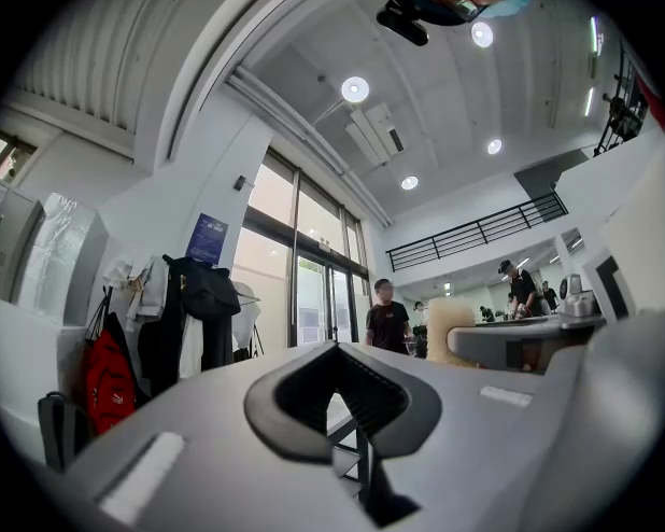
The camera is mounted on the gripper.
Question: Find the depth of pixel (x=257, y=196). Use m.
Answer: About 2.307 m.

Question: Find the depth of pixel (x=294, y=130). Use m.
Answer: About 2.596 m.

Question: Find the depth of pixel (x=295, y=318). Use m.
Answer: About 2.200 m.

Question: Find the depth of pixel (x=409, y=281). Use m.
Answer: About 5.094 m.

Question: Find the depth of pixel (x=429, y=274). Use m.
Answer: About 4.733 m.

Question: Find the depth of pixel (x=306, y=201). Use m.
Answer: About 3.363 m.

